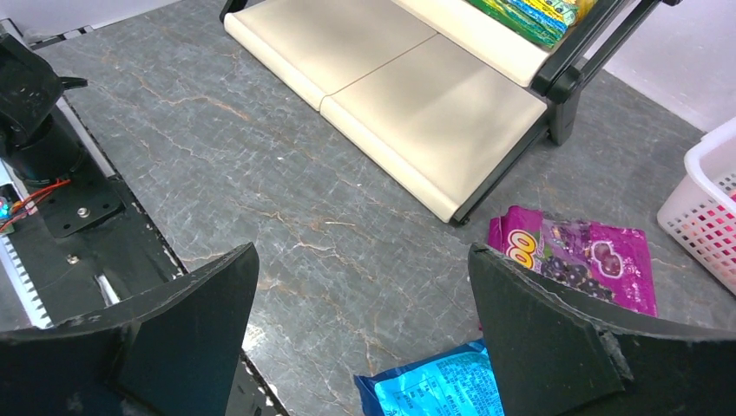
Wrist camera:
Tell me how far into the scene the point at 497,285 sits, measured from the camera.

Around 11.7 centimeters.

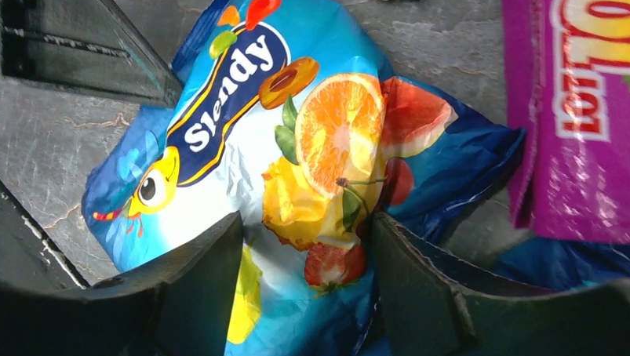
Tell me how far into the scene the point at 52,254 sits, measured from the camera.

Around 25.1 centimeters.

